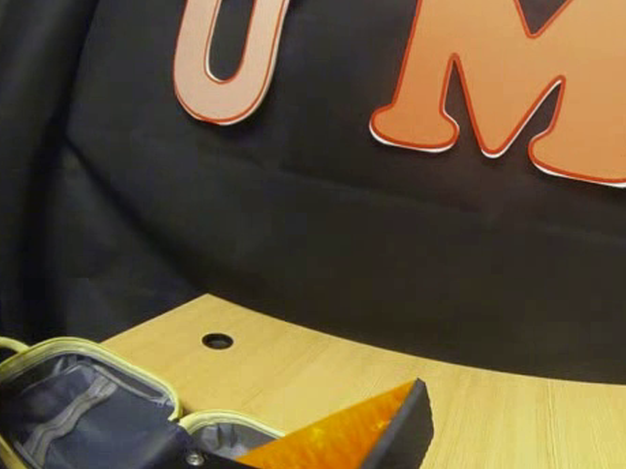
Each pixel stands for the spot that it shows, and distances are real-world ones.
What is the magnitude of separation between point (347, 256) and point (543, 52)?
1.375 ft

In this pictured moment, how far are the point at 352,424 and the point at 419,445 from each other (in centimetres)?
3.0

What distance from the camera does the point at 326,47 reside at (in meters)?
0.56

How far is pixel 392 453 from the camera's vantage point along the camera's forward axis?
113 millimetres

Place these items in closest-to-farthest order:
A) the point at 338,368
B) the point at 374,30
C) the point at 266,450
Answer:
1. the point at 266,450
2. the point at 374,30
3. the point at 338,368

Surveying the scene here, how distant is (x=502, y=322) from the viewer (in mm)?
584

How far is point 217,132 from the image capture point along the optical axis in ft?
2.26

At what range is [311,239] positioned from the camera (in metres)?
0.67

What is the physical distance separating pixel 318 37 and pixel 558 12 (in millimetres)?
324

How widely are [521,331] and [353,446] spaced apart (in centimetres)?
55.5

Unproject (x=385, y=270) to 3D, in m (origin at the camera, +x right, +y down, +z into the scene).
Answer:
(0.104, 0.059, 0.634)

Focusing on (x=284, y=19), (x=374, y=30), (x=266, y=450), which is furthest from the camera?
(x=284, y=19)

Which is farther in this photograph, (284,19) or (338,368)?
(338,368)

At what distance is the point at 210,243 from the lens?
30.65 inches

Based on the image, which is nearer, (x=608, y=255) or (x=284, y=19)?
(x=608, y=255)

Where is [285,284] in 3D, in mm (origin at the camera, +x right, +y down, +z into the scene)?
(-49, 91, 736)

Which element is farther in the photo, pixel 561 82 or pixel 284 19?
pixel 284 19

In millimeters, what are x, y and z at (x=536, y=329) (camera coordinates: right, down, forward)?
(311, 164, 564)

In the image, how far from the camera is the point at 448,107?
49.6 cm

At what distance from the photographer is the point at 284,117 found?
620mm

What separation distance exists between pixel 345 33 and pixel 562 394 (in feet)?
2.24

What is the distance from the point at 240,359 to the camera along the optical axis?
678mm

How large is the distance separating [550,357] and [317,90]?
22.16 inches
